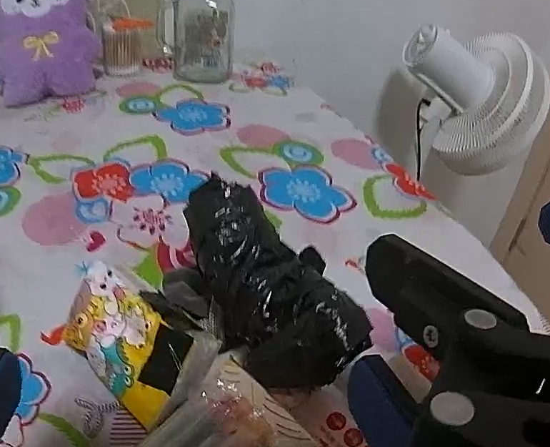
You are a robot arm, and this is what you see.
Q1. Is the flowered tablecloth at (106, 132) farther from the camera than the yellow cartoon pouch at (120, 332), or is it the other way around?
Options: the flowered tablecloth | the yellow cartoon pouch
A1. the flowered tablecloth

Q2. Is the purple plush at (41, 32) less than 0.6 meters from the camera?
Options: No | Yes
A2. Yes

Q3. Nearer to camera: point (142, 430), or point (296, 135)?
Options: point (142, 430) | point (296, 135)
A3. point (142, 430)

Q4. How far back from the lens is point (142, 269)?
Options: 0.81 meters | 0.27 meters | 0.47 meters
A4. 0.27 meters

